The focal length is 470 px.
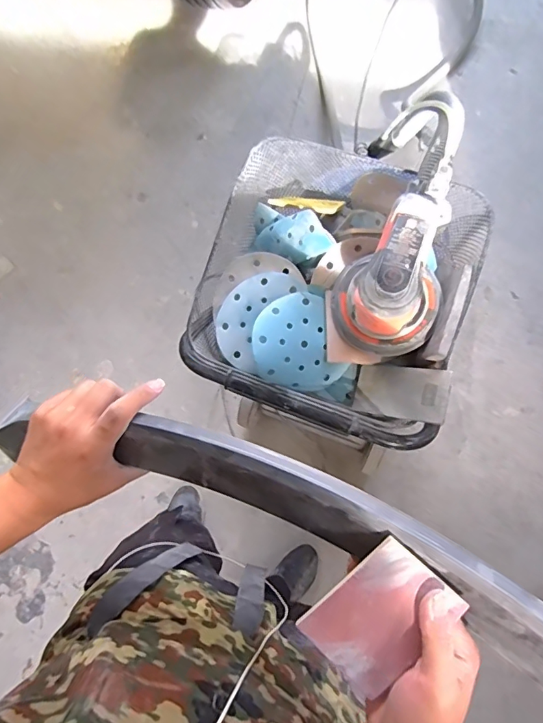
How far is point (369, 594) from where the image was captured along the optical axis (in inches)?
13.27

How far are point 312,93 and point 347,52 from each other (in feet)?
0.74

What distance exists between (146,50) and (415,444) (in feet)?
6.16

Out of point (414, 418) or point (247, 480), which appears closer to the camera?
point (247, 480)

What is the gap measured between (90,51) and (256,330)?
1803 mm

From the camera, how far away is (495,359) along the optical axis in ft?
4.54

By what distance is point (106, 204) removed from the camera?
1.63 m

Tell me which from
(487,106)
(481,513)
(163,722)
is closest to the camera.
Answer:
(163,722)

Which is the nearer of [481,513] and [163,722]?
[163,722]

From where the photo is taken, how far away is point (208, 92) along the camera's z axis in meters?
1.72

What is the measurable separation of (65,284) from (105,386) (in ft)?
4.31

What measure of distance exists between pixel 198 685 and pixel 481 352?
4.130 ft

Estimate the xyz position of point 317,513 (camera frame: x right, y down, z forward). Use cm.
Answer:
(3.5, 11.6, 35.9)

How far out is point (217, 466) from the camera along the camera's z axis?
379 mm

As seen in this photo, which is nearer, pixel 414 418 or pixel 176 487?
pixel 414 418

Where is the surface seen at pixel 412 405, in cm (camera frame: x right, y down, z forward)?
(18.0, 5.6, 60.4)

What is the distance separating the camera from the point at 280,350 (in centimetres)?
62.4

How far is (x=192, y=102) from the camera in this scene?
1712 millimetres

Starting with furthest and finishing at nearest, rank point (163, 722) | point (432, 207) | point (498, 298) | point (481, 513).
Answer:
point (498, 298) > point (481, 513) > point (432, 207) > point (163, 722)

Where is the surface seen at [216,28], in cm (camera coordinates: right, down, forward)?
(-21.0, -127.5, 180.6)

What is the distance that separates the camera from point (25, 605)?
51.71 inches

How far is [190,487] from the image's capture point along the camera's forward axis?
134.3 centimetres

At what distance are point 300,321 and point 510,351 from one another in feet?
3.31
